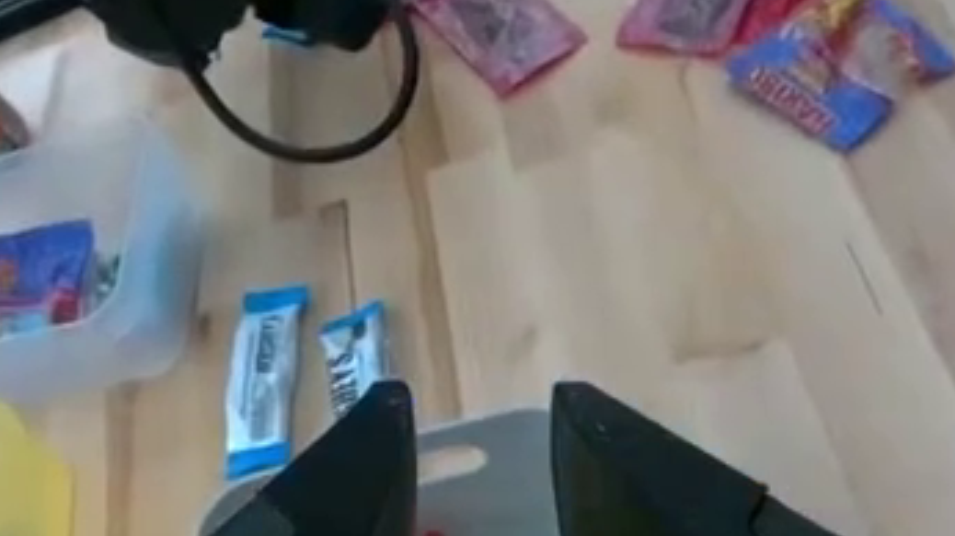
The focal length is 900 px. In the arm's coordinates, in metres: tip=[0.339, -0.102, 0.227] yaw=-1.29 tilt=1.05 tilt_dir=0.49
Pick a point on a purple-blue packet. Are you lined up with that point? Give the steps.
Purple-blue packet: at (28, 266)
Where the gripper would land, going straight down: below the image
Error right in the image ~ -0.301 m
Error up in the image ~ 0.248 m
Image right, in the arm's axes = (cos(yaw), sin(yaw)) = (cos(-1.29), sin(-1.29)) = (0.277, -0.961)
Image up, in the arm's axes = (-sin(yaw), cos(yaw)) = (0.961, 0.277)
Move = error right * image right + error up * image up = -0.301 * (0.277, -0.961) + 0.248 * (0.961, 0.277) = (0.155, 0.358) m
Goal = tip + move = (0.339, -0.102) + (0.155, 0.358) = (0.494, 0.256) m
Distance to move = sqrt(0.155**2 + 0.358**2) = 0.390 m
Lined up (within 0.02 m)? 0.390 >= 0.02, so no
